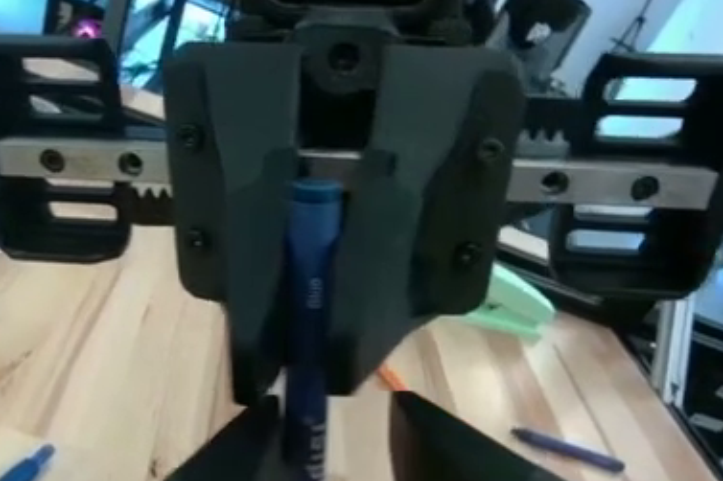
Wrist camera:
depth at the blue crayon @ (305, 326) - 89 mm
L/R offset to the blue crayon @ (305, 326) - 6 mm to the left
